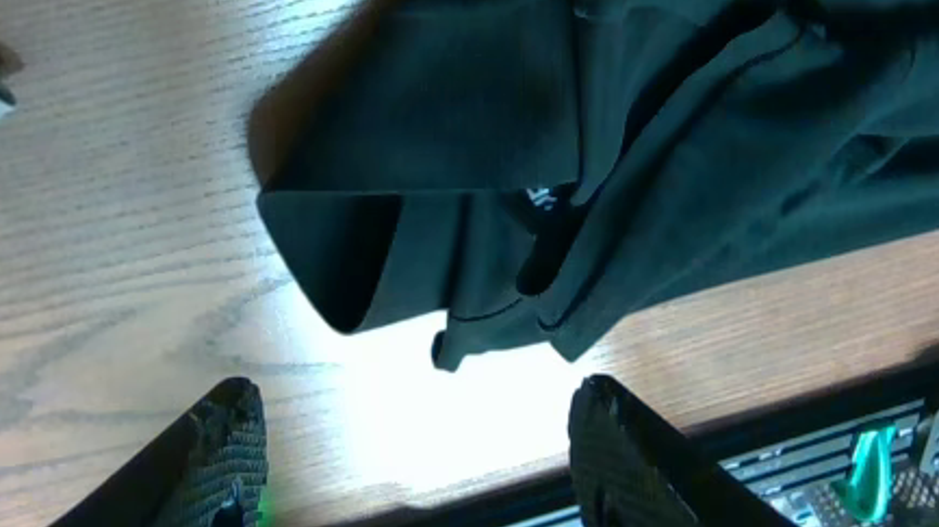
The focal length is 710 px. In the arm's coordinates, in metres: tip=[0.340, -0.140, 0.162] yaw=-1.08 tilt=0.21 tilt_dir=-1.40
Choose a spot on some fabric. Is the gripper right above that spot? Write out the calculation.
Fabric: pixel (740, 63)
Going straight down, the gripper lands at: (320, 16)
Gap right in the image: about 0.144 m
Gap up in the image: about -0.015 m
Image right, in the arm's axes = (cos(yaw), sin(yaw)) = (cos(-1.08), sin(-1.08)) = (0.471, -0.882)
Image up, in the arm's axes = (-sin(yaw), cos(yaw)) = (0.882, 0.471)
Move = gap right * image right + gap up * image up = 0.144 * (0.471, -0.882) + (-0.015) * (0.882, 0.471) = (0.055, -0.134) m
Target = tip + move = (0.340, -0.140) + (0.055, -0.134) = (0.395, -0.274) m
Distance to move = sqrt(0.055^2 + (-0.134)^2) = 0.145 m
Lined up (within 0.02 m)? 0.145 >= 0.02, so no
